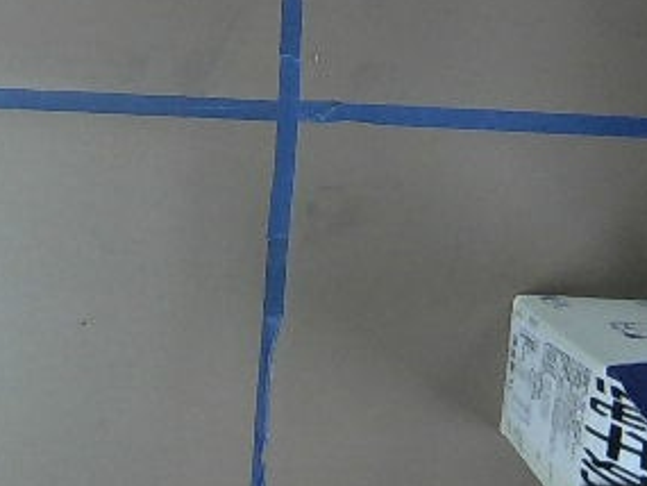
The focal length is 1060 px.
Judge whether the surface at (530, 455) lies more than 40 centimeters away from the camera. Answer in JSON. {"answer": true}
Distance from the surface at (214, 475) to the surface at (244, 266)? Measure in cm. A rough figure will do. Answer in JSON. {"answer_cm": 11}
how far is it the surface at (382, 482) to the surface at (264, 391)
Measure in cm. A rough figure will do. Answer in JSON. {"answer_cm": 8}
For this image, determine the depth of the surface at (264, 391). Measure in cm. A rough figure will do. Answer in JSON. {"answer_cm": 54}
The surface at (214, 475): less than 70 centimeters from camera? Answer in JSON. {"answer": true}
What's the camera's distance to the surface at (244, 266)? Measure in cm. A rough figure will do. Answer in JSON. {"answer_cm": 52}
